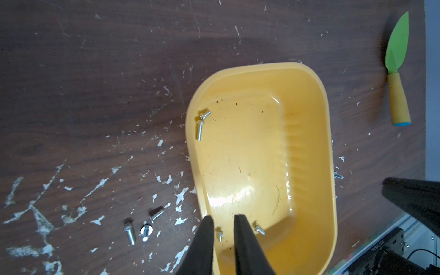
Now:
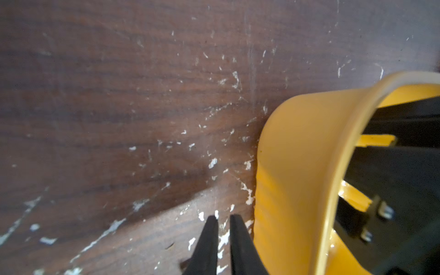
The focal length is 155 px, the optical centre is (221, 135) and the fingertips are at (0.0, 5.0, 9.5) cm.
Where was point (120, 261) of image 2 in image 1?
[108, 205]
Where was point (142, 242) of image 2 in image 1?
[120, 194]
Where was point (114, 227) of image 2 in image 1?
[102, 183]
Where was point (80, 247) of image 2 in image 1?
[84, 193]
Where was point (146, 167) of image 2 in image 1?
[116, 147]
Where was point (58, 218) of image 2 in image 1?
[72, 176]
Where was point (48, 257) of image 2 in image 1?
[69, 198]
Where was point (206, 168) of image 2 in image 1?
[156, 146]
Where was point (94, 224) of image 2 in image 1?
[91, 180]
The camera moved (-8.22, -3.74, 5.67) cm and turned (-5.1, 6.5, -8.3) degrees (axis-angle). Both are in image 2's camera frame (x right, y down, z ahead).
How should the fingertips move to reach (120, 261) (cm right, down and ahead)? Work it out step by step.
In image 1: (108, 205)
Lens distortion: small
With the camera's turn undone = (108, 205) rotated by (5.1, -6.5, 8.3) degrees = (74, 176)
Parallax in y = 176 − 261 = -85 px
Pixels from centre = 176 − 135 = 41 px
Depth = (focal length × move down − pixels from centre × move ahead) ÷ parallax = (155 × (-3.74) − 41 × 5.67) ÷ (-85) = (-579.7 − 232.47) ÷ (-85) = -812.17 ÷ (-85) = 9.6 cm
Right of the camera ≈ -6.3 cm
Down from the camera ≈ 7.3 cm
From the fingertips = (right, down, depth) − fingertips = (-6.3, 7.3, 9.6) − (0.0, 5.0, 9.5) = (-6.3, 2.3, 0.1) cm
Between the fingers? no
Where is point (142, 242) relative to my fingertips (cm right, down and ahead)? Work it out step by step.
In image 1: (120, 194)
Lens distortion: small
With the camera's turn undone = (120, 194) rotated by (5.1, -6.5, 8.3) degrees = (89, 166)
Parallax in y = 166 − 242 = -76 px
Pixels from centre = 166 − 135 = 31 px
Depth = (focal length × move down − pixels from centre × move ahead) ÷ parallax = (155 × (-3.74) − 31 × 5.67) ÷ (-76) = (-579.7 − 175.77) ÷ (-76) = -755.47 ÷ (-76) = 9.9 cm
Right of the camera ≈ -5.1 cm
Down from the camera ≈ 6.5 cm
From the fingertips = (right, down, depth) − fingertips = (-5.1, 6.5, 9.9) − (0.0, 5.0, 9.5) = (-5.1, 1.5, 0.4) cm
Between the fingers? no
